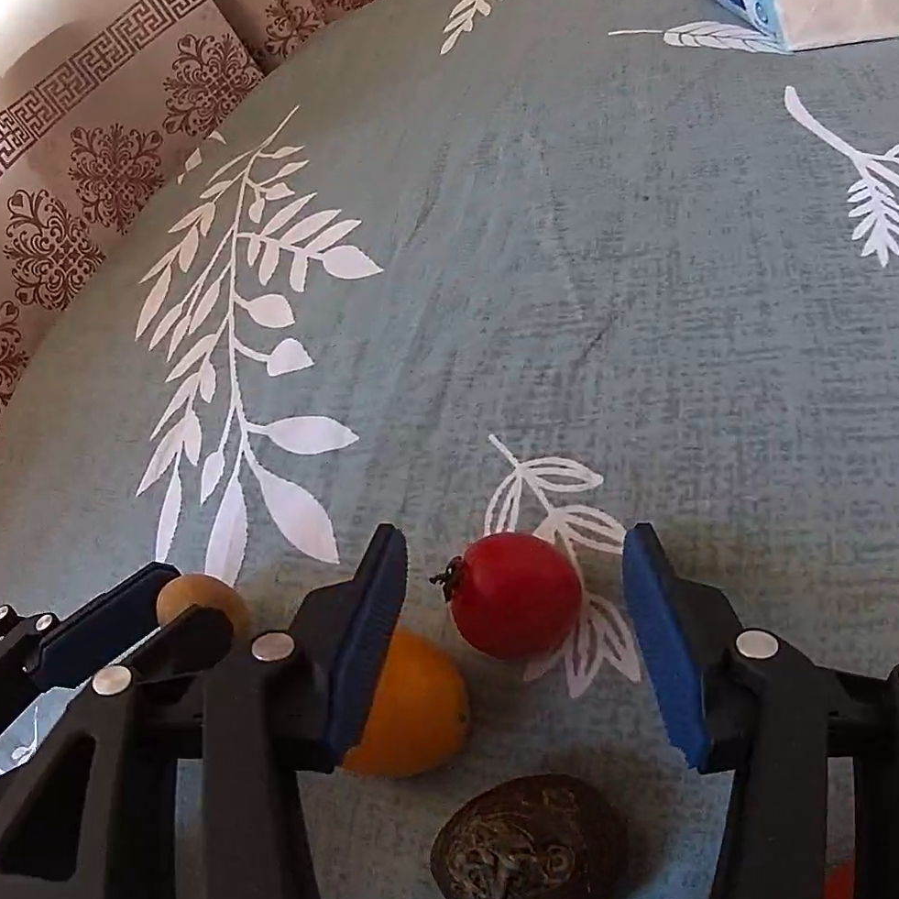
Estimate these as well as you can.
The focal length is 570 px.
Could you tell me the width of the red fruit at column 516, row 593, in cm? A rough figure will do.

It's about 3 cm across.

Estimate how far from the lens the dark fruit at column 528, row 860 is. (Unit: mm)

Looks like 79 mm.

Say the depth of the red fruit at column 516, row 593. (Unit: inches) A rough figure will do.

Its depth is about 4 in.

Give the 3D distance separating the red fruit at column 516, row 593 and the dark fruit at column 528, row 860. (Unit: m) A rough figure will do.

About 0.06 m apart.

